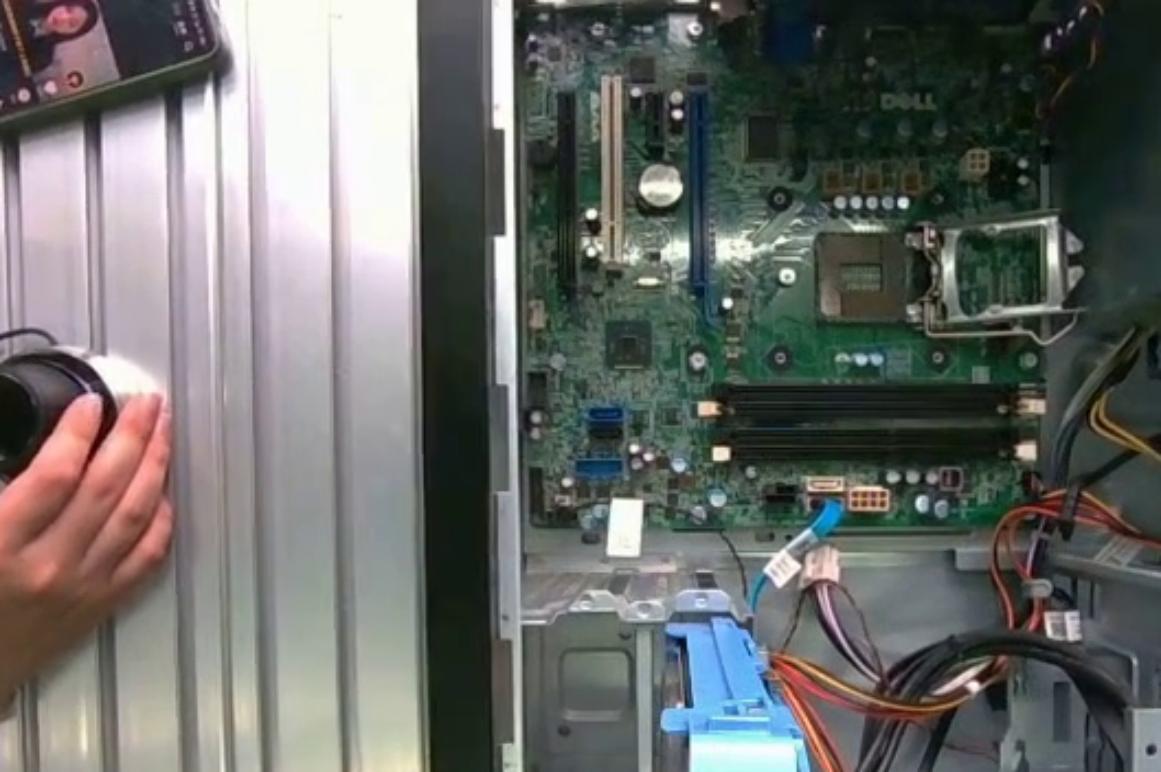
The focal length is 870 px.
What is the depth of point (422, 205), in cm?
25.1
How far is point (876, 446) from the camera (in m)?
0.406
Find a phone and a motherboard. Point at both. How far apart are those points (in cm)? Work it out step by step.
Phone: at (80, 33), depth: about 40.9 cm
Motherboard: at (767, 224), depth: about 40.8 cm
Gap across the image: about 34.0 cm
Depth gap = 40.9 - 40.8 = 0.1 cm
Straight-line distance = sqrt(gap across the image^2 + depth gap^2) = sqrt(34.0^2 + 0.1^2) = 34.0 cm
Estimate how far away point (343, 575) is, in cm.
42.8
